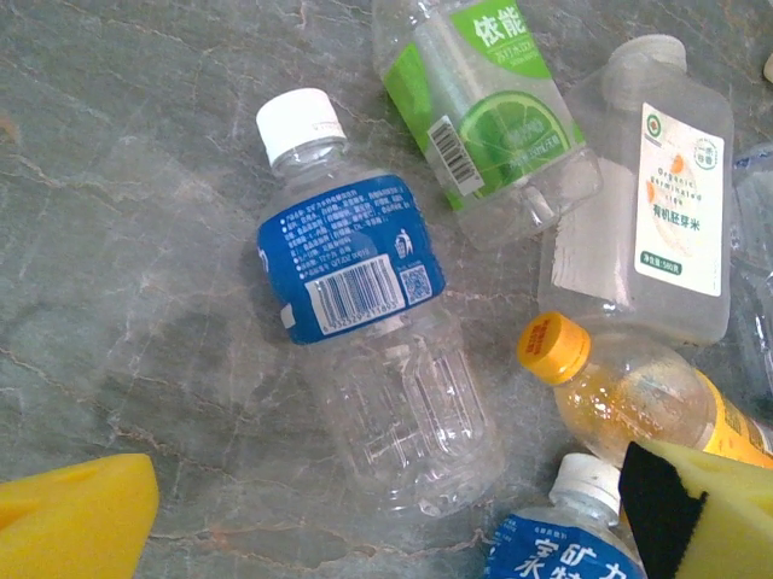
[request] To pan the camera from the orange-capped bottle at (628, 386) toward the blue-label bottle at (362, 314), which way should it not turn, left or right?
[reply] right
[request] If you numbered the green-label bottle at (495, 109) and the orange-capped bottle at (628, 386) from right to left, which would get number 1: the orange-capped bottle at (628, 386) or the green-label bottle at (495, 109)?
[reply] the orange-capped bottle
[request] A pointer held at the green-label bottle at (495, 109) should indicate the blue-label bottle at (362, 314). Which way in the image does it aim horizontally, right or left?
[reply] left
